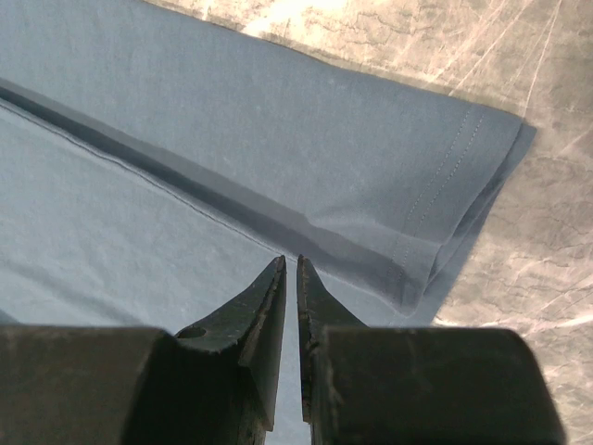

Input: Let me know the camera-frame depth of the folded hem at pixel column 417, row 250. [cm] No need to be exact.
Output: 20
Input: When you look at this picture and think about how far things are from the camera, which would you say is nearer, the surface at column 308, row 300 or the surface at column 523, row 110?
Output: surface at column 308, row 300
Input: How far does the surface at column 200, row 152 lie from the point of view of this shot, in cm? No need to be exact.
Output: 21
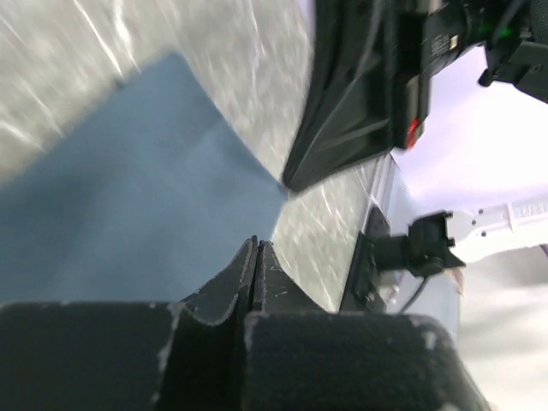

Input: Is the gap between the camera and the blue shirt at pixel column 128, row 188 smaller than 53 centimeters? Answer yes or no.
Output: Yes
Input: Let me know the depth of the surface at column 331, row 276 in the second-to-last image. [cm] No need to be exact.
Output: 22
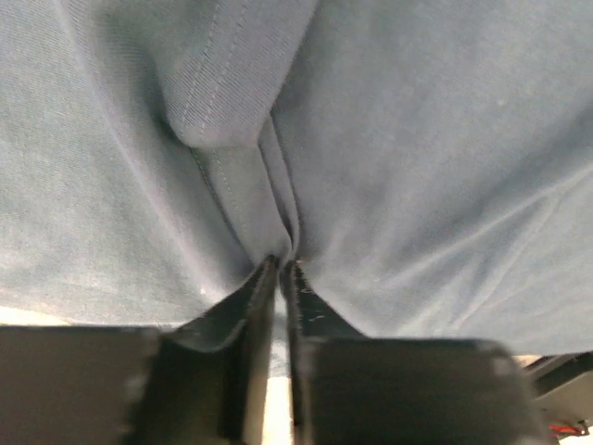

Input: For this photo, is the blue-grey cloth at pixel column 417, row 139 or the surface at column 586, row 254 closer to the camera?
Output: blue-grey cloth at pixel column 417, row 139
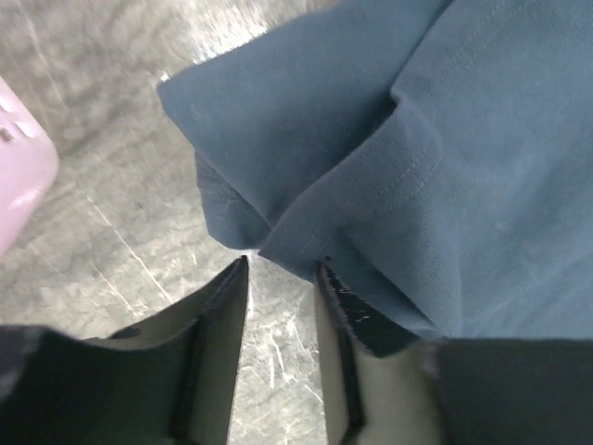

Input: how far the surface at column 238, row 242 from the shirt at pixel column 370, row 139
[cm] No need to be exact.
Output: 7
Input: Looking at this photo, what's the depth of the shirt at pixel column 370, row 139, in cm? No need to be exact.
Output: 12
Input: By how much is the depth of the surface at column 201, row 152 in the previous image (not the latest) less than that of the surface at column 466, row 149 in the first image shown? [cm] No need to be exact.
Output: 5
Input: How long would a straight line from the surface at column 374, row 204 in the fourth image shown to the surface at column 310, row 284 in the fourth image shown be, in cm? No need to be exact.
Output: 7
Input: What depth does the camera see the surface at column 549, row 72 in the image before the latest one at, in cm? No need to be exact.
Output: 11
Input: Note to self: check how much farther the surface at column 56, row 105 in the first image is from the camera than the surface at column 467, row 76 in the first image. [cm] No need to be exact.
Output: 7
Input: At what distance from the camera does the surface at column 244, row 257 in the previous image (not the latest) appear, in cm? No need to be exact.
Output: 14
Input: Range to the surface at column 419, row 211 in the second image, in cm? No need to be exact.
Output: 87
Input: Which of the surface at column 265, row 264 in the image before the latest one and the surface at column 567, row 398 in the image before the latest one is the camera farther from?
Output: surface at column 567, row 398 in the image before the latest one
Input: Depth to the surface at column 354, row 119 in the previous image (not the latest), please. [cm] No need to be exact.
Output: 12
